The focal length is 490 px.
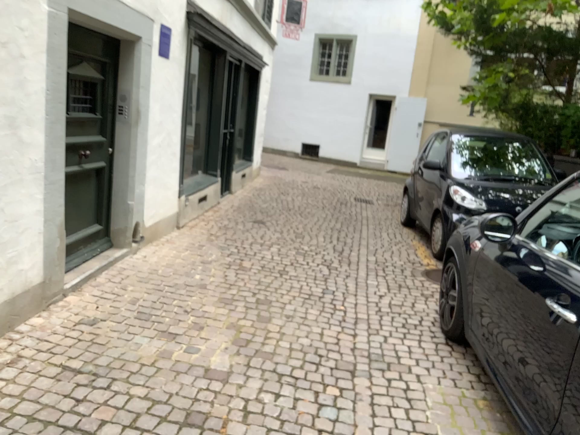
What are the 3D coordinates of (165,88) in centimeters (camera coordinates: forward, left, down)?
(484, 120, -129)

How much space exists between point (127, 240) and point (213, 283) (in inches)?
41.2

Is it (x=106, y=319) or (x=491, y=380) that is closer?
(x=491, y=380)

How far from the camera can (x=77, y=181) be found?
12.2ft

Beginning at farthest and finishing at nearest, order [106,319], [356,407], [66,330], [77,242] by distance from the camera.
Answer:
[77,242]
[106,319]
[66,330]
[356,407]

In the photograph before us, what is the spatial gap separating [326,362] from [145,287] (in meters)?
1.53

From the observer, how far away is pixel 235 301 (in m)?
3.66

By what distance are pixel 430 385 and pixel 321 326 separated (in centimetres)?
89

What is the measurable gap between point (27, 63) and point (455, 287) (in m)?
2.99

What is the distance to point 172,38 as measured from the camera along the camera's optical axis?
187 inches

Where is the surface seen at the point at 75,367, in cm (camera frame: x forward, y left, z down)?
(251, 109, 77)

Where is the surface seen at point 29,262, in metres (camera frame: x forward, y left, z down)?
(2.91, 1.53, 0.27)

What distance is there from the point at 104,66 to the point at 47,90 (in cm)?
112

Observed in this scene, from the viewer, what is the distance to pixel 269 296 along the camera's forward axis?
3850 mm

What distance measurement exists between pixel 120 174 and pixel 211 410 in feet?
8.44

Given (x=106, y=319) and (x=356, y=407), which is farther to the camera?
(x=106, y=319)

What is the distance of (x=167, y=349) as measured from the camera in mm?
2826

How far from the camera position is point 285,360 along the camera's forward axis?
2.89m

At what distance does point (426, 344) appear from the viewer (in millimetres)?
3312

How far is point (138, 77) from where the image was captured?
13.9 ft

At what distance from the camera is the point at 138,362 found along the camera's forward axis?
8.66 feet

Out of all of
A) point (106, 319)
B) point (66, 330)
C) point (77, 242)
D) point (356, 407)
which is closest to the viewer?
point (356, 407)
